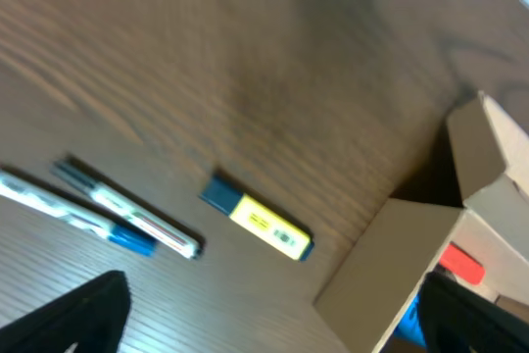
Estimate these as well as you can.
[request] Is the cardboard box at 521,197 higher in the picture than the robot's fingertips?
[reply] yes
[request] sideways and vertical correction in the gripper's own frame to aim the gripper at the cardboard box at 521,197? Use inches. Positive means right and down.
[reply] (10.6, 3.8)
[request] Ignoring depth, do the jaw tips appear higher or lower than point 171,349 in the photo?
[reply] higher
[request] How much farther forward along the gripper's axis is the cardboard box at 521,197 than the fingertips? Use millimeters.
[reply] 222
